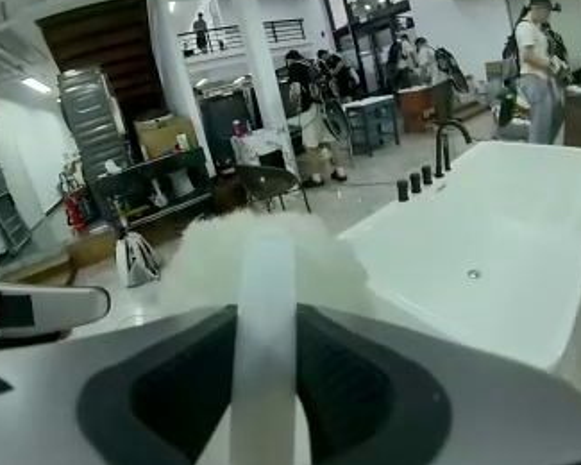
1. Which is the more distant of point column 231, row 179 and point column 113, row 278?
Point column 231, row 179.
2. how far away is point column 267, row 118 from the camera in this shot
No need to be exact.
Approximately 298cm.
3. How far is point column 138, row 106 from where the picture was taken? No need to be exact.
Approximately 349cm.
